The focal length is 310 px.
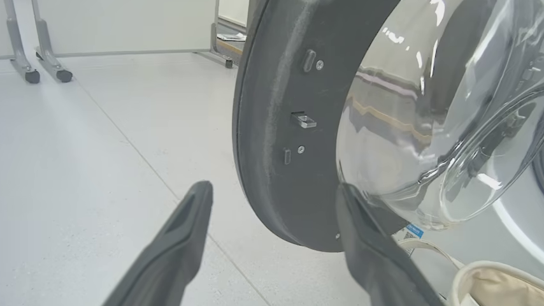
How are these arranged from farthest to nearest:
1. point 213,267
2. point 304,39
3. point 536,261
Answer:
point 213,267 > point 536,261 > point 304,39

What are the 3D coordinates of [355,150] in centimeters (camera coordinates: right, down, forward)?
(8.1, -0.2, 30.2)

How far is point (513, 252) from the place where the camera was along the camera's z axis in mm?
555

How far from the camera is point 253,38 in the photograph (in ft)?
0.77

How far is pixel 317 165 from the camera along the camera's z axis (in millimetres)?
292

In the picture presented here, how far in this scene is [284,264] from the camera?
742 millimetres

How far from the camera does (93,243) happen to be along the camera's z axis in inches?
29.23

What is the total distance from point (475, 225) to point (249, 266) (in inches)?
19.09

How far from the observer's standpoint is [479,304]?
55.1cm

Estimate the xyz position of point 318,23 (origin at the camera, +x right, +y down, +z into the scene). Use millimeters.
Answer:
(33, -90, 220)

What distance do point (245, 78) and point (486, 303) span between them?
2.007 ft

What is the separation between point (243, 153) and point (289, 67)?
0.09 meters

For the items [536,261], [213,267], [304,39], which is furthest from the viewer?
[213,267]

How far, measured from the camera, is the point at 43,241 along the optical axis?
2.405 feet

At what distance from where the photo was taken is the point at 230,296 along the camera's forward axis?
2.150 feet

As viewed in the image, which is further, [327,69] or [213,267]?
[213,267]

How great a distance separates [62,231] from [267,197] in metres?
0.71

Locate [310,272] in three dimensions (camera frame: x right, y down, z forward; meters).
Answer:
(0.091, 0.279, 0.728)

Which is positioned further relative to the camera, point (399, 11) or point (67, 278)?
point (67, 278)

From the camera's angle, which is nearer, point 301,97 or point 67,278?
point 301,97

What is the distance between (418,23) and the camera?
25.4 centimetres

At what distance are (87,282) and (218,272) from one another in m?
0.26

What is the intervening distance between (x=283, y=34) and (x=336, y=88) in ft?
0.21
